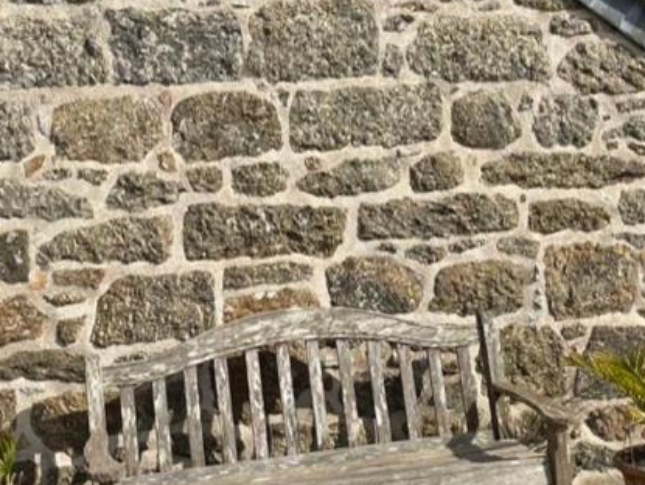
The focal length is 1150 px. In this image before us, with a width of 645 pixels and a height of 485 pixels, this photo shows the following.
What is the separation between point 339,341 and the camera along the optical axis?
18.2 feet

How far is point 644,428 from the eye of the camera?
626 centimetres

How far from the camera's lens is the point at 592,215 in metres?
5.99

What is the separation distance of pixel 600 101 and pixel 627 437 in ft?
5.87

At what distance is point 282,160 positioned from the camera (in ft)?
18.5

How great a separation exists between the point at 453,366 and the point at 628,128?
4.97 ft

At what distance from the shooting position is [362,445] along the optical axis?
18.2 feet

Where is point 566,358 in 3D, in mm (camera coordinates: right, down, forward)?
(1256, 592, 6053)

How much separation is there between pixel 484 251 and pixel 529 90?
84cm

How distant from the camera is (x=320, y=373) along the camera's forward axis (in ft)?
18.4

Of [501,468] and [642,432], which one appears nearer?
[501,468]

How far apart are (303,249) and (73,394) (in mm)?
1308

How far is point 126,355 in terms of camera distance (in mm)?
5541

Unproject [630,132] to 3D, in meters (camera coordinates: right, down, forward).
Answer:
(1.58, -0.57, 5.96)

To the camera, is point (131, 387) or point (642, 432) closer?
point (131, 387)

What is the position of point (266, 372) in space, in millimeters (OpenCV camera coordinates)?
(-279, 639, 5750)

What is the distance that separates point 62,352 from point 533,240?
2.42 metres

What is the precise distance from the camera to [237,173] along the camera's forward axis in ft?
18.3

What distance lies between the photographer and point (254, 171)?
5609mm

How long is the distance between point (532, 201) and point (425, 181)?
0.58 meters
